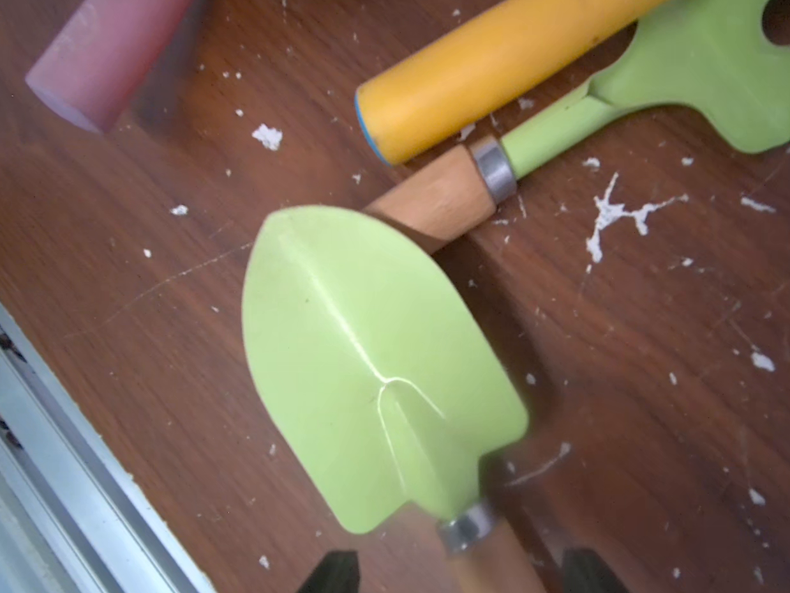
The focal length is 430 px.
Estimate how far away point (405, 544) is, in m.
0.15
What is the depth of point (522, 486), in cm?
14.6
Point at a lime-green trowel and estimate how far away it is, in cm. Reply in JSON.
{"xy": [388, 394], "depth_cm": 13.0}
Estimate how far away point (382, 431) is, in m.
0.13
